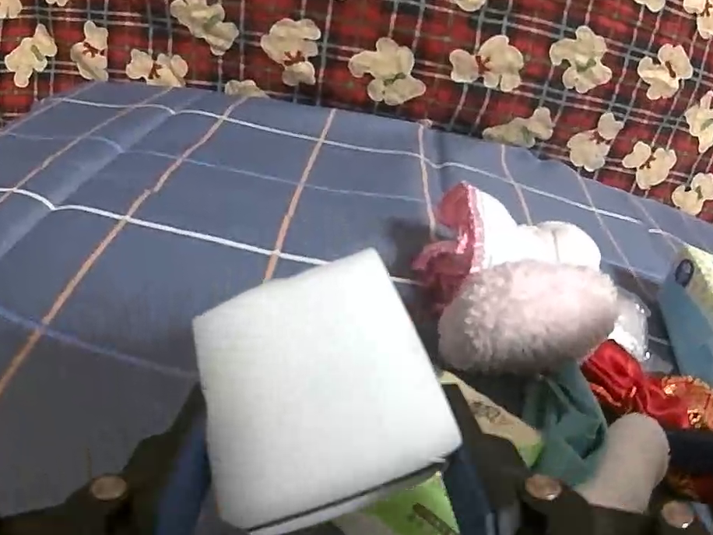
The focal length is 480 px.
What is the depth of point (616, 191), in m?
0.456
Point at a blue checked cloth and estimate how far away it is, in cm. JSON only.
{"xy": [8, 324], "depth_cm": 17.7}
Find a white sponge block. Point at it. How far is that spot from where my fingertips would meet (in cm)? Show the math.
Where the fingertips would meet: pixel (325, 398), depth ≈ 13.1 cm
White sponge block: pixel (328, 408), depth ≈ 9.8 cm
Ahead = object depth − fingertip depth = 9.8 − 13.1 = -3.3 cm
Right of the fingertips ≈ 0.1 cm
Down from the fingertips ≈ -0.6 cm
Total distance = √(ahead² + right² + down²) = √((-3.3)² + 0.1² + (-0.6)²) = 3.4 cm
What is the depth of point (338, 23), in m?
0.402
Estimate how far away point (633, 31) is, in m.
0.364
